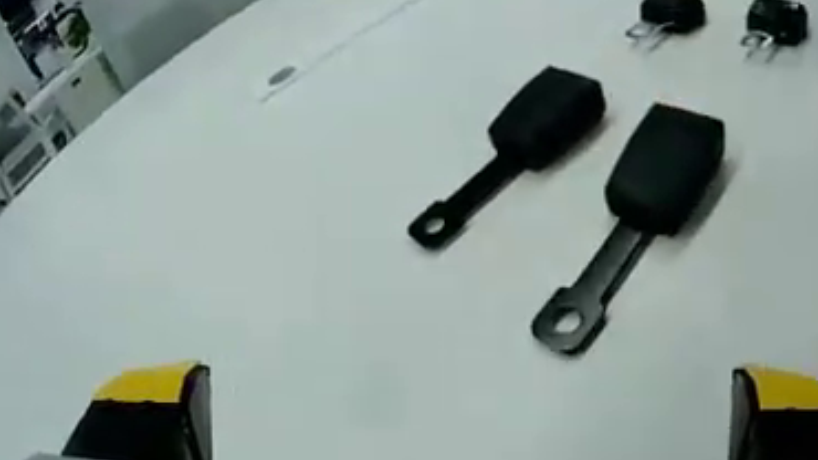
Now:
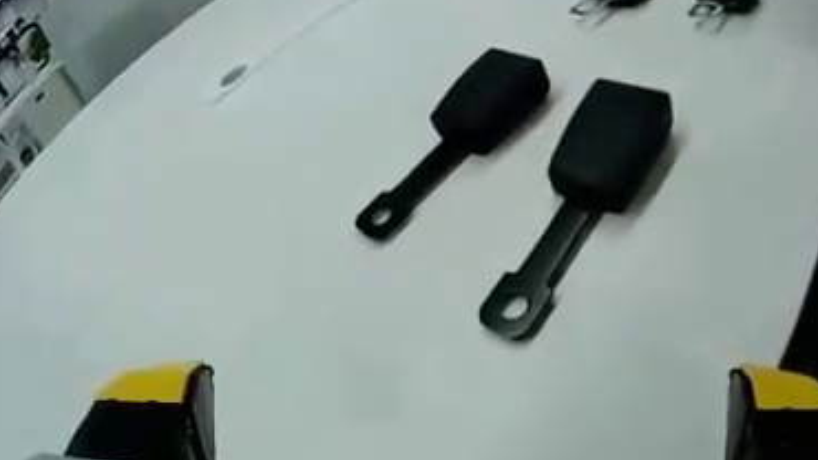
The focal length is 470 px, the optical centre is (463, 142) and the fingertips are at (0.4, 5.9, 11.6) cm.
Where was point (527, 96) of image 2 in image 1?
[583, 115]
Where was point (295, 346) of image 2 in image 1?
[334, 349]
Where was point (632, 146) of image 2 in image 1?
[687, 171]
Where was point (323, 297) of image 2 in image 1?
[369, 303]
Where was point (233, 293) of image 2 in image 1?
[270, 292]
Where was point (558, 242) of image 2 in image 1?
[611, 260]
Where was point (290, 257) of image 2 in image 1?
[335, 261]
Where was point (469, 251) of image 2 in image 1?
[523, 265]
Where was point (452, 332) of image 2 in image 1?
[499, 343]
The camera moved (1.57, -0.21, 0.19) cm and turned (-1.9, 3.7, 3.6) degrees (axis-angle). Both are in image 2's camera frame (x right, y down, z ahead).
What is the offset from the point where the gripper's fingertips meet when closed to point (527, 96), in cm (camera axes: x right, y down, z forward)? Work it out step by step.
Same point in image 1: (583, 115)
Lens distortion: too large to triangulate
Estimated depth ≈ 29.3 cm
Right of the camera = (x - centre x) * depth / focal length = (527 - 463) * 29.3 / 470 = 4.0 cm
Down from the camera = (y - centre y) * depth / focal length = (96 - 142) * 29.3 / 470 = -2.9 cm
From the fingertips = (right, down, depth) - fingertips = (4.0, -2.9, 29.3) - (0.4, 5.9, 11.6) = (3.6, -8.8, 17.7) cm
Would closing now pinch that exact spot? no
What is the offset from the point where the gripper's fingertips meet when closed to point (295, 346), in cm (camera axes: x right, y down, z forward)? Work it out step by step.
Same point in image 1: (334, 349)
Lens distortion: too large to triangulate
Estimated depth ≈ 22.2 cm
Right of the camera ≈ -8.9 cm
Down from the camera ≈ 10.8 cm
From the fingertips = (right, down, depth) - fingertips = (-8.9, 10.8, 22.2) - (0.4, 5.9, 11.6) = (-9.3, 4.9, 10.6) cm
Would closing now pinch that exact spot? no
